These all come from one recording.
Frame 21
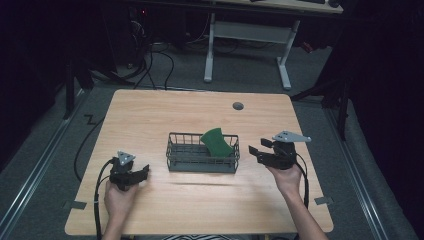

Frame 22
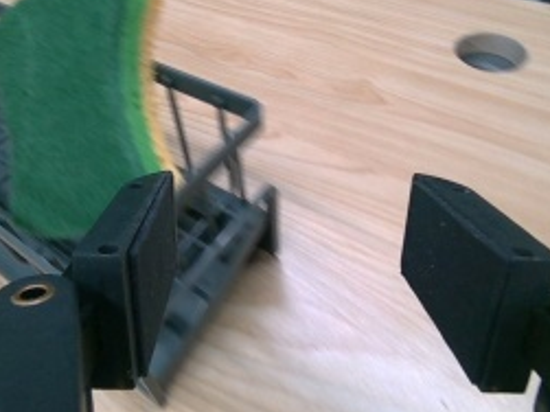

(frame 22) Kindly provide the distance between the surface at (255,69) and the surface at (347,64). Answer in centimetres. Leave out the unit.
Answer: 6.9
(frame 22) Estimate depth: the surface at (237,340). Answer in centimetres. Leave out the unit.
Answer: 22.5
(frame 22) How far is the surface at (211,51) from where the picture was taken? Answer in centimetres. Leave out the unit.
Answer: 37.5
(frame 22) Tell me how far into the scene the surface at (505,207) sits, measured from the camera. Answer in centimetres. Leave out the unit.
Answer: 26.7
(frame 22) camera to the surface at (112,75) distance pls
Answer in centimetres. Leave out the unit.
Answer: 17.3
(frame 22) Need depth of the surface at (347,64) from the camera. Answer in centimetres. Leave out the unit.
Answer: 35.5
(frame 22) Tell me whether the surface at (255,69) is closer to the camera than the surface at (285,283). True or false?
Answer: false
